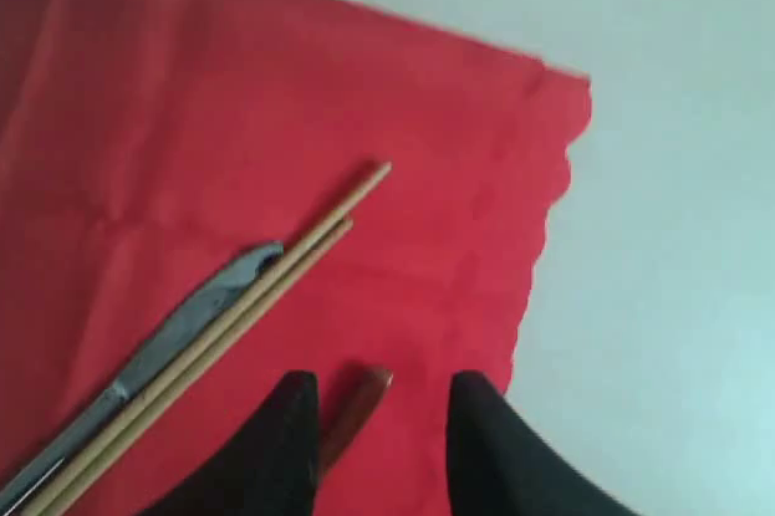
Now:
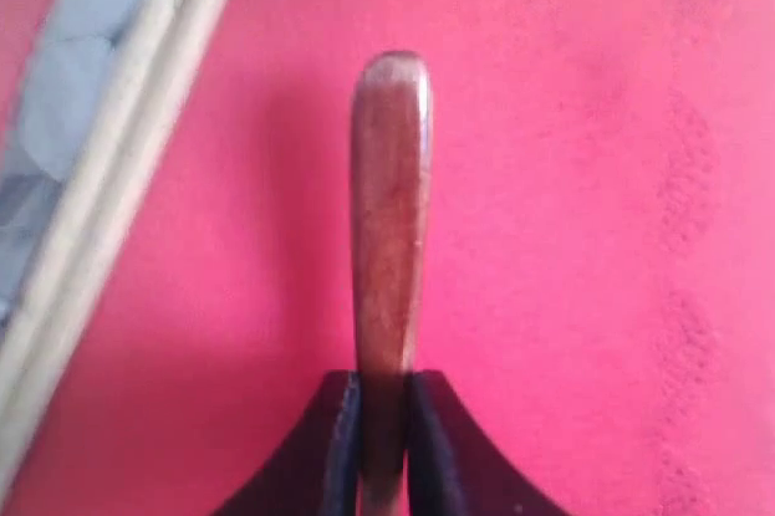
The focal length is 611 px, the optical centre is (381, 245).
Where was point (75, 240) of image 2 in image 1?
[172, 379]
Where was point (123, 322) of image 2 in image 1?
[179, 422]
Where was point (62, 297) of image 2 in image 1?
[156, 404]
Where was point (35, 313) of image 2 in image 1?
[141, 408]
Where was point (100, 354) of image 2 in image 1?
[162, 434]
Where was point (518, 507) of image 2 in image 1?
on the gripper
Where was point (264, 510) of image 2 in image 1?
on the gripper
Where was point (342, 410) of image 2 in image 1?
on the gripper
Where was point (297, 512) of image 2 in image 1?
on the gripper
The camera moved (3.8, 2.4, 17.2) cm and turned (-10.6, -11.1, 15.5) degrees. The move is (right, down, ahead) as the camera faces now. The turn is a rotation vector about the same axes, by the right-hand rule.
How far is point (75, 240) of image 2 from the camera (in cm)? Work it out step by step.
Match in image 1: (172, 379)
Lens distortion: small
Corrected for the turn = (172, 379) rotated by (10.6, 11.1, -15.5) degrees = (326, 294)
Disparity in x = 326 − 75 = 251 px
Pixels from centre = 326 − 381 = -55 px
Depth = (focal length × move right − pixels from centre × move ahead) / disparity = (611 × 3.8 − (-55) × 17.2) / 251 = (2321.8 − (-946)) / 251 = 3267.8 / 251 = 13.0 cm
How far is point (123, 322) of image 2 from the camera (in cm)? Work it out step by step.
Match in image 1: (179, 422)
Lens distortion: small
Corrected for the turn = (179, 422) rotated by (10.6, 11.1, -15.5) degrees = (343, 329)
Disparity in x = 343 − 123 = 220 px
Pixels from centre = 343 − 381 = -38 px
Depth = (focal length × move right − pixels from centre × move ahead) / disparity = (611 × 3.8 − (-38) × 17.2) / 220 = (2321.8 − (-653.6)) / 220 = 2975.4 / 220 = 13.5 cm
